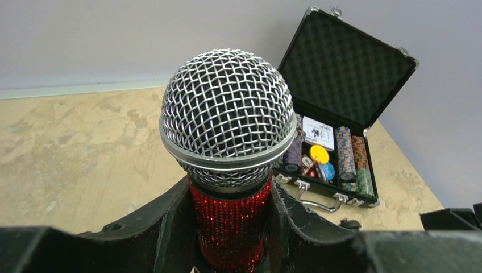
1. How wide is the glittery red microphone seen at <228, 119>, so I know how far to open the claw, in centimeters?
About 4.3 cm.
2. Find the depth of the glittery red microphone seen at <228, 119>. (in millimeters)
Looks like 84 mm.
